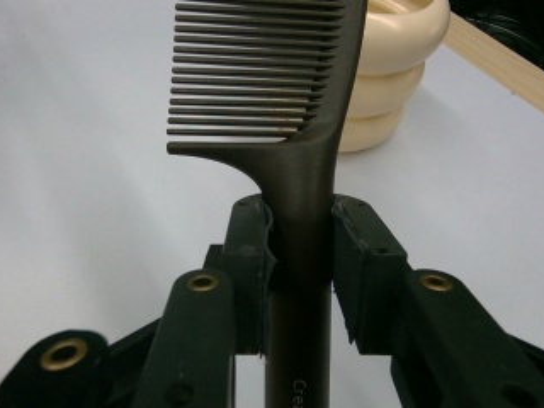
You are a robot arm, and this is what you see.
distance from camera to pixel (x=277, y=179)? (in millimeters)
Maybe 83 mm.

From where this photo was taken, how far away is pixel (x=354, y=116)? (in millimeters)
It's about 229 mm away.

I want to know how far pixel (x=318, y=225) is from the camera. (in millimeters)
Approximately 88 mm.

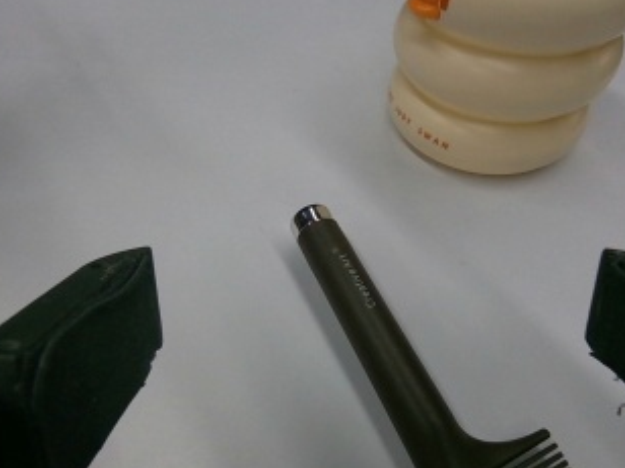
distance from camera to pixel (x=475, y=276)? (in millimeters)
Maybe 184 mm.

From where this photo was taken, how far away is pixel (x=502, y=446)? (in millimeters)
It's about 135 mm away.

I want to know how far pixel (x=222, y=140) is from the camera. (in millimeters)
Approximately 248 mm.

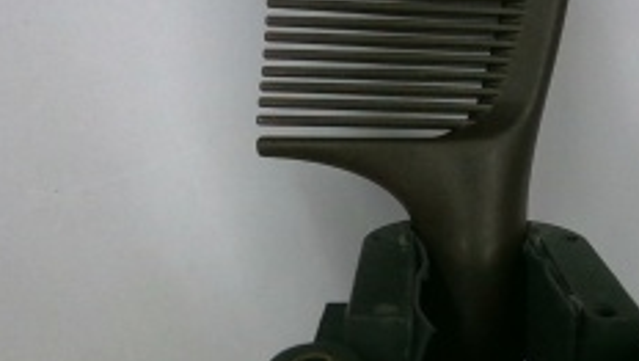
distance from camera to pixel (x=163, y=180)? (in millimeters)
Maybe 138 mm.

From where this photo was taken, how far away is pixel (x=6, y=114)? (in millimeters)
It's about 142 mm away.

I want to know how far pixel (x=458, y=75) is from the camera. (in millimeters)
Approximately 80 mm.

